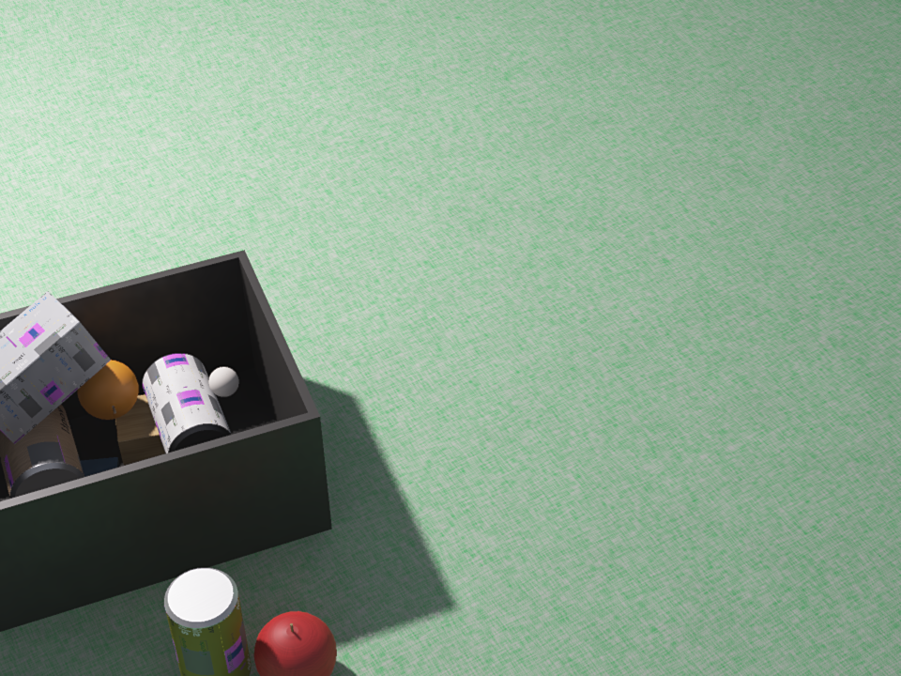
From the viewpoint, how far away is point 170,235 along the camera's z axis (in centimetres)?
194.2

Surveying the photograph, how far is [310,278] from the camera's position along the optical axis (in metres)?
1.881

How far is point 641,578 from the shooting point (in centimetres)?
155.6

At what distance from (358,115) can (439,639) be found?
85.4cm

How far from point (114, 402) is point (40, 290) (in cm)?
33.8

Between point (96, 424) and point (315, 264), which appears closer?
point (96, 424)

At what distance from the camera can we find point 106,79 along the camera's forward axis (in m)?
2.183

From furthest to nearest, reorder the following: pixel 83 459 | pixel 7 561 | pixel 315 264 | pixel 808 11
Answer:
1. pixel 808 11
2. pixel 315 264
3. pixel 83 459
4. pixel 7 561

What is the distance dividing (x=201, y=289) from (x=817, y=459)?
681 millimetres

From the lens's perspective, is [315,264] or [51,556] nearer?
[51,556]

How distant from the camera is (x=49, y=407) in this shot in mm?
1554

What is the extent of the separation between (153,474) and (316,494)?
0.180m

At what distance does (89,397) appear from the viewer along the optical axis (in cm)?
159.1

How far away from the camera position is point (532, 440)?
1.689 m

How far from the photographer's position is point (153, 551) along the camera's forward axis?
1.526 metres

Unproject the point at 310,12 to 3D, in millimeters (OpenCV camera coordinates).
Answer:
(-206, -478, 2297)

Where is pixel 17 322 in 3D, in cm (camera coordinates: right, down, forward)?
(-42.9, -1.5, 154.8)
